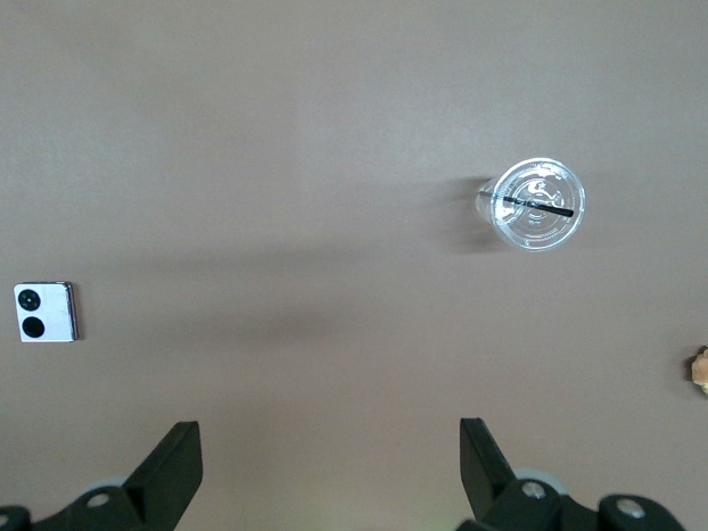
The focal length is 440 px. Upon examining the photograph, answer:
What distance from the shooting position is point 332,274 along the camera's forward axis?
2.016 feet

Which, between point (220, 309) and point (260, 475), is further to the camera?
point (260, 475)

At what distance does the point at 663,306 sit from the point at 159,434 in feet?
2.48

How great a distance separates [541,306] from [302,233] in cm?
34.8

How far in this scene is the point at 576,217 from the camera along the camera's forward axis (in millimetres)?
444

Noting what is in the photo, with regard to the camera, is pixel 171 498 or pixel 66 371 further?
pixel 66 371

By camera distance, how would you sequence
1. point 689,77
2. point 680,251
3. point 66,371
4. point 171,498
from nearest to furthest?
1. point 171,498
2. point 689,77
3. point 680,251
4. point 66,371

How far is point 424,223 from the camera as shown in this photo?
0.60 meters

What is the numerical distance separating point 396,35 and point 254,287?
1.256ft

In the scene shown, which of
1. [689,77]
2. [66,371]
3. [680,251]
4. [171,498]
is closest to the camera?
[171,498]

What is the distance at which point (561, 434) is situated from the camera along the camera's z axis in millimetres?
644

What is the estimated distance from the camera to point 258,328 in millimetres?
632

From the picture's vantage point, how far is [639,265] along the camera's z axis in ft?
1.96

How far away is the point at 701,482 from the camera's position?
649 millimetres

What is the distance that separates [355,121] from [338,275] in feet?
0.68

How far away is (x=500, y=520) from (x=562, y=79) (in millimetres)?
600

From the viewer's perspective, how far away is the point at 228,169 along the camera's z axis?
0.59m

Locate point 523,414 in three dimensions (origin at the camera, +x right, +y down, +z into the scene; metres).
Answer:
(0.248, 0.219, 0.640)

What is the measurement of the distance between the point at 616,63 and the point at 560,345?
0.38 meters

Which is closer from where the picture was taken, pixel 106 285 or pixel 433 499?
pixel 106 285

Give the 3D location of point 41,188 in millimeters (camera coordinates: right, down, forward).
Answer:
(-431, -107, 608)

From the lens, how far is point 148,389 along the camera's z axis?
2.149 ft

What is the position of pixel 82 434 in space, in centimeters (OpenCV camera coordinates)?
(-41.5, 26.0, 67.3)
